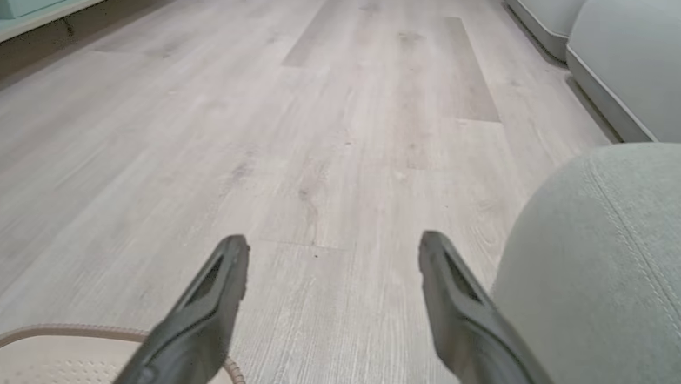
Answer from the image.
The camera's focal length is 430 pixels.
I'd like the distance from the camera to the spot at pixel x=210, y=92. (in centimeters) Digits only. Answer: 138.7
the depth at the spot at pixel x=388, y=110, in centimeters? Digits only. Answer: 132.7
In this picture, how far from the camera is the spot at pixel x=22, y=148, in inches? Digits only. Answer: 41.9
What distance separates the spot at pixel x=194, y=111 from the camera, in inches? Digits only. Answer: 50.1
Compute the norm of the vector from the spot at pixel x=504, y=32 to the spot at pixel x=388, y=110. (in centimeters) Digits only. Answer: 115.4
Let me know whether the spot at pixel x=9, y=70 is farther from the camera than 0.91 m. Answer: yes
